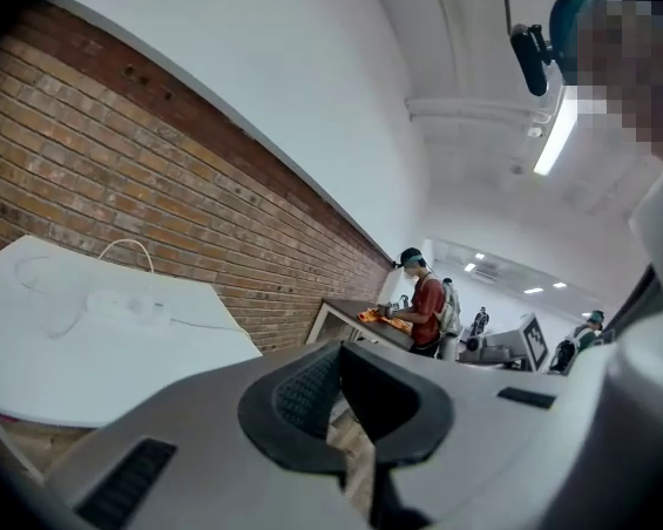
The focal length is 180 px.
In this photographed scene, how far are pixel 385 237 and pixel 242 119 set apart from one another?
1653 mm

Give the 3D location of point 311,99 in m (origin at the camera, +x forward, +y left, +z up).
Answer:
(0.636, 0.104, 0.778)

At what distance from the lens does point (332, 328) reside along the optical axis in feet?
6.172

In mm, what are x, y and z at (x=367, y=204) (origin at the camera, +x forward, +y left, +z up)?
(1341, -288, 482)

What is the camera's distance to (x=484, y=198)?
7.411 ft

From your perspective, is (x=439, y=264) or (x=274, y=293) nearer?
(x=274, y=293)

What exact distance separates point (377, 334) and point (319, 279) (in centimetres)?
62.8

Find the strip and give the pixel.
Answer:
(123, 304)

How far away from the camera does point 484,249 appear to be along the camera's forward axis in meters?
2.193

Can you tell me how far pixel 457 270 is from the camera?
17.020 ft

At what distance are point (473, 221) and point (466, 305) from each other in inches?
154.27

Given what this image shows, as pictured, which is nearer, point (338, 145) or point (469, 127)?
point (338, 145)

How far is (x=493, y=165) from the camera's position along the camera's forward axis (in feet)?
5.783

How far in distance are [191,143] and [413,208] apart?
8.471 feet

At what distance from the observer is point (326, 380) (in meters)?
0.094

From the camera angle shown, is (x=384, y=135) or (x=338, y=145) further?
(x=384, y=135)

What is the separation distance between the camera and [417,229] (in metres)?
2.814

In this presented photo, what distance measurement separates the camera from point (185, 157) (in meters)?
0.502
